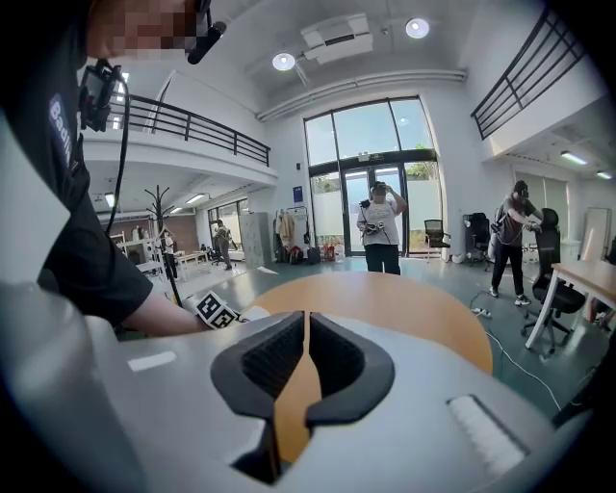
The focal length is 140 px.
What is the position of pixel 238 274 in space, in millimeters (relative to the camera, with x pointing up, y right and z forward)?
(-820, -1797, 3395)

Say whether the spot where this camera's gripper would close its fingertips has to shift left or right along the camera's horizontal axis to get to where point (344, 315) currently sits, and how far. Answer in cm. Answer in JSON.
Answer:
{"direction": "right", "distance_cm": 14.0}

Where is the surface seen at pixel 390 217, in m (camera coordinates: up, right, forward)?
(0.305, 0.974, 1.629)

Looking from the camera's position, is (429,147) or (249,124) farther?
(249,124)

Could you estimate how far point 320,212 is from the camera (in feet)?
12.943

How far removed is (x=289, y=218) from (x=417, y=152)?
3.558m

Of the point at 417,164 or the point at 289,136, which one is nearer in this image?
the point at 417,164

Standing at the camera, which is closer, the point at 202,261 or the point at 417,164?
the point at 417,164

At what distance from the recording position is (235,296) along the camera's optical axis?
228.1 centimetres

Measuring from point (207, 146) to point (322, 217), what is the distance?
309.6 cm

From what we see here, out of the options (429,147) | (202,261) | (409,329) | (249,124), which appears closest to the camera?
(409,329)

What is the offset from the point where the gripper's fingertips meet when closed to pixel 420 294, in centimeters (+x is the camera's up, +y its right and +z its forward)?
(-18.7, 51.5, 45.3)

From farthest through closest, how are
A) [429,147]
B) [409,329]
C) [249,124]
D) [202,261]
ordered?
[202,261] → [249,124] → [429,147] → [409,329]

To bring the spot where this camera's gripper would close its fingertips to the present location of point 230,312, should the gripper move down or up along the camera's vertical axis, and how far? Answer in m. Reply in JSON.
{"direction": "down", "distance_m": 0.133}

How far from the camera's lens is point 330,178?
365.7 centimetres

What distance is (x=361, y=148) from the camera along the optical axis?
316.0 cm

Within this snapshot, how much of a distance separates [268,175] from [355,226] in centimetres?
268.2

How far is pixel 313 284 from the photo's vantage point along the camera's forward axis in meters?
0.829

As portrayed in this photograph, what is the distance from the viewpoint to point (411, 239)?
121.52 inches

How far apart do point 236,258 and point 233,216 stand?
159.4cm

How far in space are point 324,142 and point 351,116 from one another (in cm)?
100.2

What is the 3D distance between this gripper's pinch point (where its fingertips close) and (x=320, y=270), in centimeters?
305.2

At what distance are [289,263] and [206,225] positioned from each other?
4.132 meters

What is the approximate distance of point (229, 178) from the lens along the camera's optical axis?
9.379ft

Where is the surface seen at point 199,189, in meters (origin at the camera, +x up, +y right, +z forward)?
(1.469, -3.054, 3.351)

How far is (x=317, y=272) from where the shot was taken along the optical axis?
9.676 feet

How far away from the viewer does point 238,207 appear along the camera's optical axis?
4919 mm
